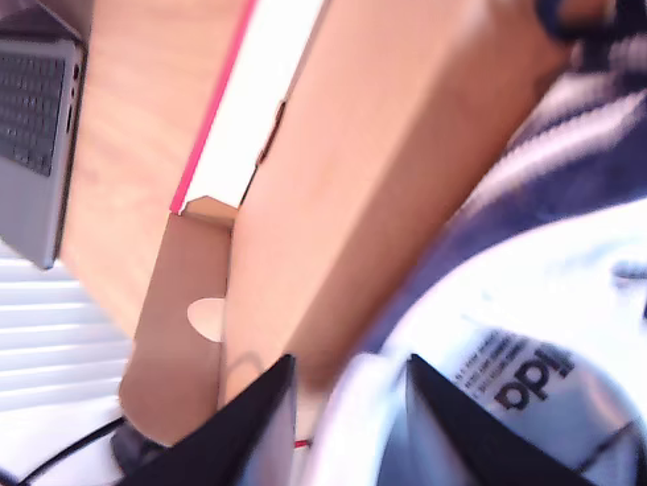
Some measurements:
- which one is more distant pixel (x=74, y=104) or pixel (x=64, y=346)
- Pixel (x=64, y=346)
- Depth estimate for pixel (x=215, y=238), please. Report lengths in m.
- Roughly 0.402 metres
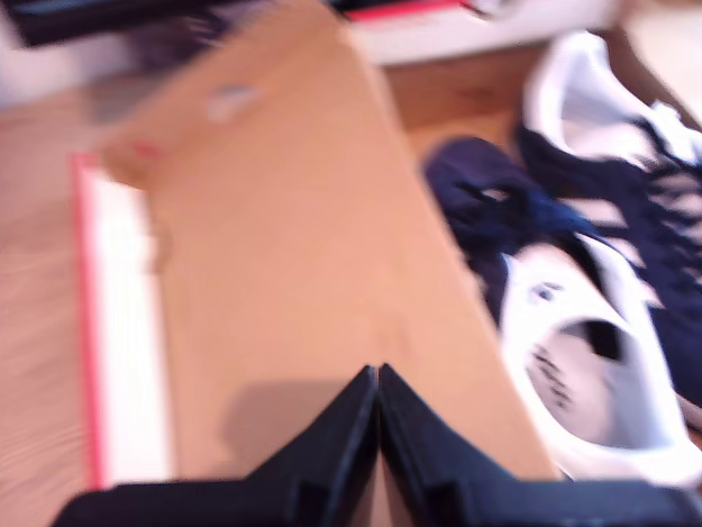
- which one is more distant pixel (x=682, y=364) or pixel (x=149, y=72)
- Pixel (x=149, y=72)
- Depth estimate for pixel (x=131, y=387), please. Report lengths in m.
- Roughly 0.296 metres
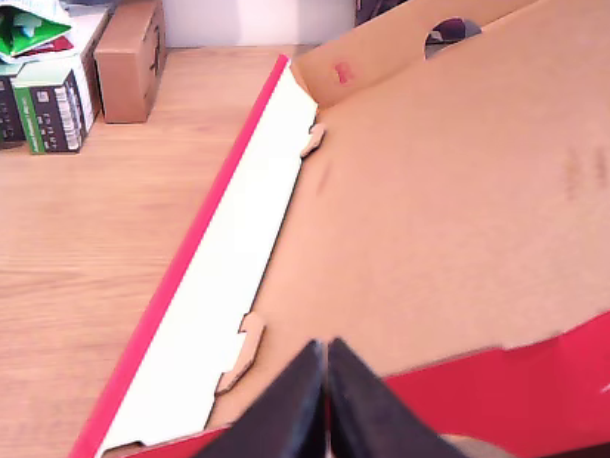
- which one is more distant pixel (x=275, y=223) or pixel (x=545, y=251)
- Pixel (x=275, y=223)
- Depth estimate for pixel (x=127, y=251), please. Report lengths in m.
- Roughly 0.357 metres
